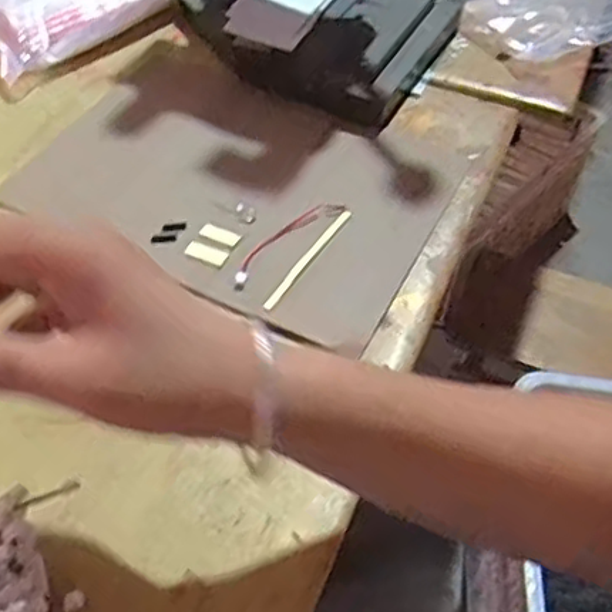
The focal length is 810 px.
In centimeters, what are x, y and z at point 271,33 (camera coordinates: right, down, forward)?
(-2.8, -21.6, 62.7)

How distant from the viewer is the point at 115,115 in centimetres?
61.7

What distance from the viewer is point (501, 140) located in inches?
24.20

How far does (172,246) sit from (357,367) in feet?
0.734

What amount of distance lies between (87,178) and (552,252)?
4.249ft

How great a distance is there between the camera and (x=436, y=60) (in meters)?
0.689

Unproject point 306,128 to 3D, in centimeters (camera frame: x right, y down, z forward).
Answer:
(0.0, -14.1, 63.2)

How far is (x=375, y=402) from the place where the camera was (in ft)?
1.099

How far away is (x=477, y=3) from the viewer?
726mm

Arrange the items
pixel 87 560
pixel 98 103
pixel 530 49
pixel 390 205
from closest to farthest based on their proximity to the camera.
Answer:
pixel 87 560
pixel 390 205
pixel 98 103
pixel 530 49

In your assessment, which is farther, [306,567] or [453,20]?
[453,20]

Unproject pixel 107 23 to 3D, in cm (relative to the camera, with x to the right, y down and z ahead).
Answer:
(-16.9, -24.1, 66.9)

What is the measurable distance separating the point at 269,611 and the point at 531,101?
45.5 cm

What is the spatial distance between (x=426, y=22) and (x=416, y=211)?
207 millimetres

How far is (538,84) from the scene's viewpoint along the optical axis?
0.666 m

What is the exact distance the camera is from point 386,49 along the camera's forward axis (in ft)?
2.089

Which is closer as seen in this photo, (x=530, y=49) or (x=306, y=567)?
(x=306, y=567)

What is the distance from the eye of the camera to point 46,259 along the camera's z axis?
0.298m

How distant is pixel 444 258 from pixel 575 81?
0.244 metres

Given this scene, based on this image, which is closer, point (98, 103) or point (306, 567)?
point (306, 567)

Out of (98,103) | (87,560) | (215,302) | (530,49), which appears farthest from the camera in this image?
(530,49)

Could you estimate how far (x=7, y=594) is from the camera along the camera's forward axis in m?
0.357

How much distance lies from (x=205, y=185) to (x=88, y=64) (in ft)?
0.617
